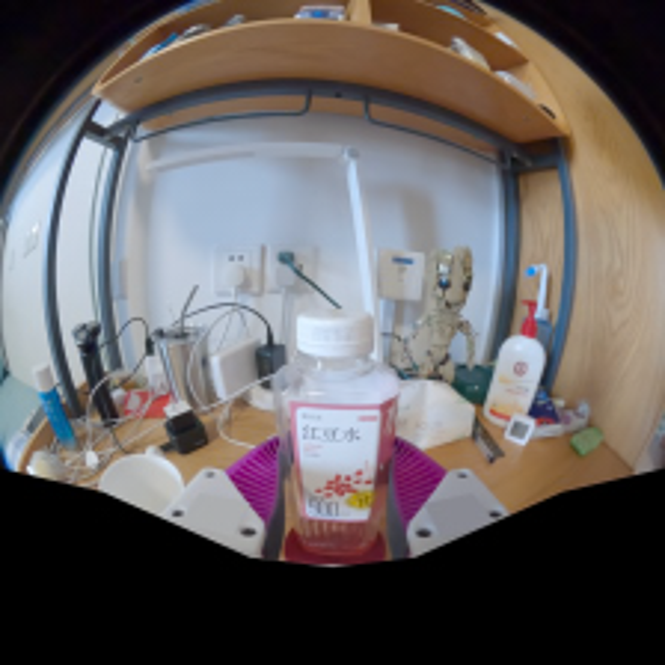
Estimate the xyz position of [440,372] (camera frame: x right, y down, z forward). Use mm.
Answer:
(167, 64, 377)

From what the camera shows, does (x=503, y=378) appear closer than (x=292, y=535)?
No

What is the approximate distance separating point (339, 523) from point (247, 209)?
441mm

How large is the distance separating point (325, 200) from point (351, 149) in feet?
0.367

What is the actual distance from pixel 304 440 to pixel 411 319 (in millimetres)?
422

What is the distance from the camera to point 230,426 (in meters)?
0.320

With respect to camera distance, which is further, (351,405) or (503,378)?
(503,378)

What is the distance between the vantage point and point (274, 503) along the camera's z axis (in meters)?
0.081

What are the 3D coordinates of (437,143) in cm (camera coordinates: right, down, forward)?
(21.8, -39.2, 40.1)

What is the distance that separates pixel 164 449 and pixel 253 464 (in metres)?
0.240

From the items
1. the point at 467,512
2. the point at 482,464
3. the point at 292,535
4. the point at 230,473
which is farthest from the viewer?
the point at 482,464

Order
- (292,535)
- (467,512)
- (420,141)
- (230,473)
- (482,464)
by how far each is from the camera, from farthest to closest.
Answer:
(420,141), (482,464), (292,535), (230,473), (467,512)

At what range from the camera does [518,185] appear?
0.399 m

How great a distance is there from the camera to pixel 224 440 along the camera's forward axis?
0.291 meters

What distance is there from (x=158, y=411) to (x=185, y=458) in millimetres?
121

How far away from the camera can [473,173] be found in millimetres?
430

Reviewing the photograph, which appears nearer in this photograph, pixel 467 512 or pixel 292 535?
pixel 467 512

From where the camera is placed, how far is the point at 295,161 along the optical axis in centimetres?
37.7

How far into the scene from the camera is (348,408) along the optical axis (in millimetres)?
100

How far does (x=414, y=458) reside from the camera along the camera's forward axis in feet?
0.375

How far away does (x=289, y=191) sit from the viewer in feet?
1.284

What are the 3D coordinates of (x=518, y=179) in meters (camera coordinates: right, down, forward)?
(0.424, -0.349, 0.395)

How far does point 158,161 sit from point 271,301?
30.2cm
